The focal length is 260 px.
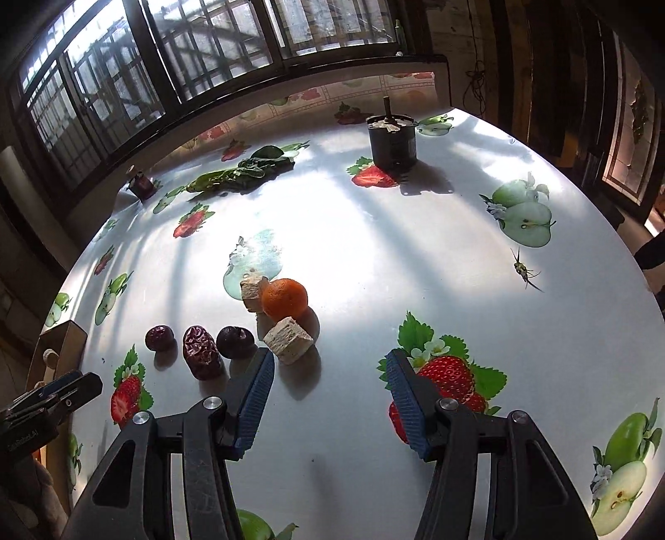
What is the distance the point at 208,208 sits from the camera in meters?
0.333

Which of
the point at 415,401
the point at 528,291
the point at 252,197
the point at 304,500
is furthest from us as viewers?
the point at 252,197

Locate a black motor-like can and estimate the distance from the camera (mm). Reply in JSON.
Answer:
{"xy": [392, 141], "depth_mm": 250}

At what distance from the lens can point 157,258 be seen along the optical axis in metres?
0.289

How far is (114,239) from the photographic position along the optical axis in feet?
1.352

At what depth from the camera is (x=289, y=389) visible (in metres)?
0.151

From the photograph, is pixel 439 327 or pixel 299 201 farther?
pixel 299 201

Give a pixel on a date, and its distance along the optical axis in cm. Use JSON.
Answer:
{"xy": [203, 352], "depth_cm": 15.7}

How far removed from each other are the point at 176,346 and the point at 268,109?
51.4 cm

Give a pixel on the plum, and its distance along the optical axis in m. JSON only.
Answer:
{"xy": [234, 341], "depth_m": 0.161}

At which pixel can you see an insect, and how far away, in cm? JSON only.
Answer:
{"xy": [521, 268], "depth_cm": 15.7}

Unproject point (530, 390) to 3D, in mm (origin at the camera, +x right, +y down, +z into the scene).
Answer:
(122, 62, 108)

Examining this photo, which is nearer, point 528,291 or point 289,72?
point 528,291

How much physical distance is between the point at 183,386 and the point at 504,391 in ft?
0.736

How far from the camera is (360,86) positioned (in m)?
0.403

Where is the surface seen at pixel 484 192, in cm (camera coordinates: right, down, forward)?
(16.4, -9.9, 22.0)

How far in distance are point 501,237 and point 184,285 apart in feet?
1.010

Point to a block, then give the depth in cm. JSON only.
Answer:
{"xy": [288, 340], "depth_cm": 14.9}

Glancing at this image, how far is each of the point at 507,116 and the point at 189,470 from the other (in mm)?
1413

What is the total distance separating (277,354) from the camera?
14.6cm

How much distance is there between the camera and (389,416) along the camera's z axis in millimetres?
127

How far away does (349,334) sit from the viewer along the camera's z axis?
165mm
